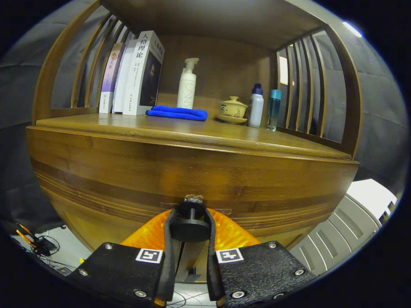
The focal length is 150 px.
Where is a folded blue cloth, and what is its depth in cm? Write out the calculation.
Position in the image: (177, 112)
Endpoints: (147, 110), (207, 116)
Apparent size = √((207 - 147)² + (116 - 110)²) = 60 px
Physical size ≈ 13.8 cm
Depth = focal length × physical size / apparent size = 150 × 13.8 / 60 = 34.5 cm
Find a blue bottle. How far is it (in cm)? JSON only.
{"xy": [273, 109], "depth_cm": 37.1}
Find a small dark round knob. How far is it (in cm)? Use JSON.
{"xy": [190, 223], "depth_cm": 11.2}
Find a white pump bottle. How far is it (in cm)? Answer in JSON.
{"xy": [187, 85], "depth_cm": 34.5}
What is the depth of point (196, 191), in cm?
15.0
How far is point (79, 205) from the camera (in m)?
0.168
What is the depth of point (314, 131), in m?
0.244
